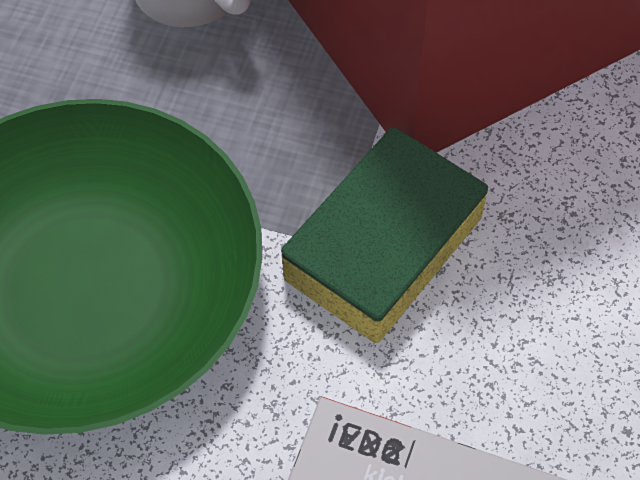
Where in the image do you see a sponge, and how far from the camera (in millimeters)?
(383, 233), 607 millimeters

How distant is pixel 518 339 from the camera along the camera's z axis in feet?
2.012

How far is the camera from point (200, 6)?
703 mm

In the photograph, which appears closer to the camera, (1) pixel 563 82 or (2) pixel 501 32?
(2) pixel 501 32

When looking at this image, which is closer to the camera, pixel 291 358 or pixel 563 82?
pixel 291 358

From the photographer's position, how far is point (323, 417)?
0.527 metres

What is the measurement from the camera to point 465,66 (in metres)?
0.610

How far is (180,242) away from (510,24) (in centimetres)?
20.8

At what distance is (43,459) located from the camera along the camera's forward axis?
0.584 meters

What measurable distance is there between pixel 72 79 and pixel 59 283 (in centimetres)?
13.8

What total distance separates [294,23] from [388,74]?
0.358 feet

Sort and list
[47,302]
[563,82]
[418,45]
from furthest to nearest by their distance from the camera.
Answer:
[563,82]
[47,302]
[418,45]

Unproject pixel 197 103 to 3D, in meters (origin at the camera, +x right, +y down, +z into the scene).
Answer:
(-0.072, -0.080, 0.689)

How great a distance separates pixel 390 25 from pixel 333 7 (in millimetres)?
72

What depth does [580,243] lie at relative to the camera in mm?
641

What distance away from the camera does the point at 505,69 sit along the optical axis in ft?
2.085

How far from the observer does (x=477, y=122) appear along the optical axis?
66.7 cm

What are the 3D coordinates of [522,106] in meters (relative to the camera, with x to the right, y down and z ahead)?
(0.117, -0.077, 0.681)
